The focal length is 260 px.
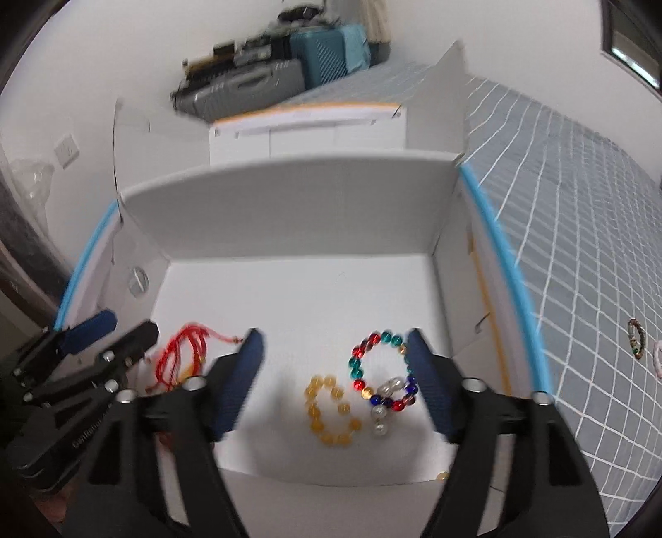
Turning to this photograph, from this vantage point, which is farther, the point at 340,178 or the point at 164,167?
the point at 164,167

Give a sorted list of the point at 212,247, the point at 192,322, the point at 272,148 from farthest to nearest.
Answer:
the point at 272,148, the point at 212,247, the point at 192,322

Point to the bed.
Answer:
(579,206)

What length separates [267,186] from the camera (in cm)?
19.7

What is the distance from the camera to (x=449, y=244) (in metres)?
0.211

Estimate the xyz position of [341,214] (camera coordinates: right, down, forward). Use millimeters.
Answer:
(4, -48, 222)

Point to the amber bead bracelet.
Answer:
(331,413)

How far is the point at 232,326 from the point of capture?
0.231m

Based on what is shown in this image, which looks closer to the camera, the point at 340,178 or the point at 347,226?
the point at 340,178

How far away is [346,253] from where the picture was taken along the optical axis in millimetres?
265

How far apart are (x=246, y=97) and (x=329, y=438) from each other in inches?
34.74

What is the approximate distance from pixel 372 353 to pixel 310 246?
0.122 meters

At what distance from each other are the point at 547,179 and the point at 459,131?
42.1cm

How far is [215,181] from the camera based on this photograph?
0.624ft

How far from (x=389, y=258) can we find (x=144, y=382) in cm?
30.3

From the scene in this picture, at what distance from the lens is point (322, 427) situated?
17.5 centimetres

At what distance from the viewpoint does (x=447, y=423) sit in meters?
0.064

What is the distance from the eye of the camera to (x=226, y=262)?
0.909 feet

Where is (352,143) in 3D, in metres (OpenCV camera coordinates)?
(0.023, -0.202, 0.373)
